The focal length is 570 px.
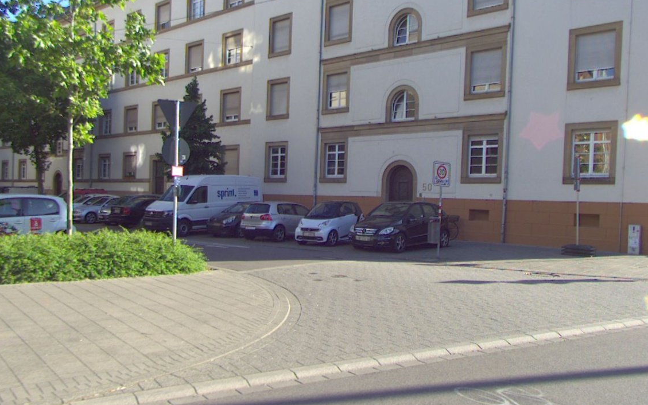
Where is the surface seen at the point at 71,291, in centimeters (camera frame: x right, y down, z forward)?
(-379, 129, 828)

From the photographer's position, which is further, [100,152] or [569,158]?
[100,152]

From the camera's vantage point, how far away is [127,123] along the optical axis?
39393 millimetres

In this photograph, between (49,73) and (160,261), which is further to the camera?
(160,261)

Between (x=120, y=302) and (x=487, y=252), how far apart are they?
12.5m

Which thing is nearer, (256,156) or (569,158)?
(569,158)

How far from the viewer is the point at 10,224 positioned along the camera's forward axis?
12.5 m

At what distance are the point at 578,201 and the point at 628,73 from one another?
14.0 ft

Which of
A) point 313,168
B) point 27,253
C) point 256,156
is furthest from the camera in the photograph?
point 256,156

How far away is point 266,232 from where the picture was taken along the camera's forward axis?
20987mm

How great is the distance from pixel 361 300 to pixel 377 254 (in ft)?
26.5

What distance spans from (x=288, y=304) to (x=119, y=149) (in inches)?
1362

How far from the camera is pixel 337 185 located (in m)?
26.8

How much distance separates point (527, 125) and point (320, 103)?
392 inches

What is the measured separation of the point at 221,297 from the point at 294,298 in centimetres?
122

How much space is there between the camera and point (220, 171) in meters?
27.4

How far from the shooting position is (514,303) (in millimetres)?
9162

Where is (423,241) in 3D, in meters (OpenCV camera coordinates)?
(3.26, 1.23, 19.08)

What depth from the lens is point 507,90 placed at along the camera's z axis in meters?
21.8

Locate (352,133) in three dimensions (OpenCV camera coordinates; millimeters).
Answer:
(1245, -3026, 26321)

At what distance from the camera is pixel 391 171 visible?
82.6 feet

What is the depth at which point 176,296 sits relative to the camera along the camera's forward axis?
841 centimetres

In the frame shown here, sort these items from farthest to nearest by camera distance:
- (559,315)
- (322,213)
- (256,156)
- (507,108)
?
(256,156) → (507,108) → (322,213) → (559,315)
